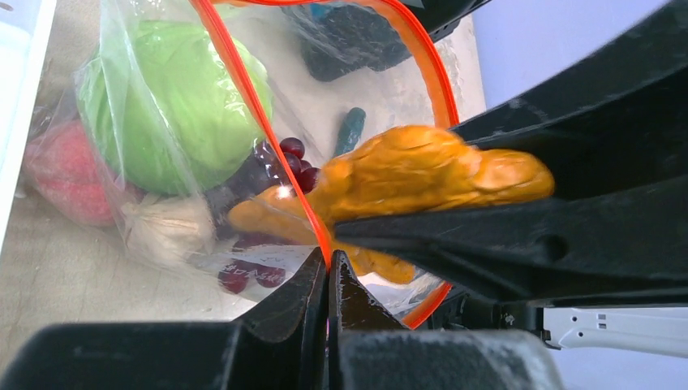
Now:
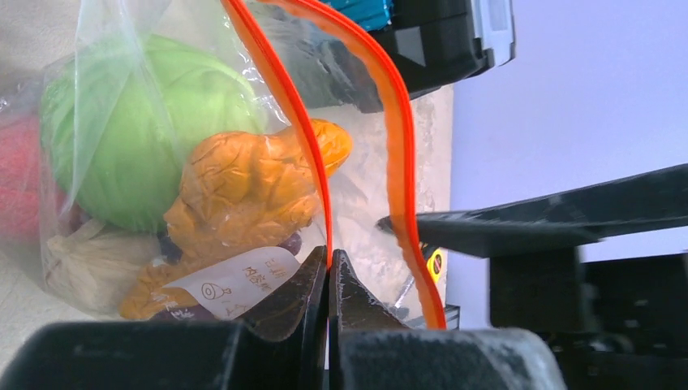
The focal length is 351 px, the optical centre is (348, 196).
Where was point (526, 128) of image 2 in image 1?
[562, 55]
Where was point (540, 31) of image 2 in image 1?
out of view
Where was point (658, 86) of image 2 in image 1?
out of view
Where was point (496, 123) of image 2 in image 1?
[529, 57]
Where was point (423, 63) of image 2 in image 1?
[421, 5]
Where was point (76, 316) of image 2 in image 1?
[164, 291]
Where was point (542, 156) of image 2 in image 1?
hidden
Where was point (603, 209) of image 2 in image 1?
moved
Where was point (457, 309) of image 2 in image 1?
hidden
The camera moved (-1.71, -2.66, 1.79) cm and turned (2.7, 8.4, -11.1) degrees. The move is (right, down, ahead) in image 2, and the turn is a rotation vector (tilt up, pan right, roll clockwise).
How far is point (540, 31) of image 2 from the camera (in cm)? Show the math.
Match in image 1: out of view, so can't triangulate
Depth by eye ≈ 77.7 cm
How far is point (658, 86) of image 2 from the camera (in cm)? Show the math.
Match in image 1: out of view, so can't triangulate
Depth by eye ≈ 64.1 cm
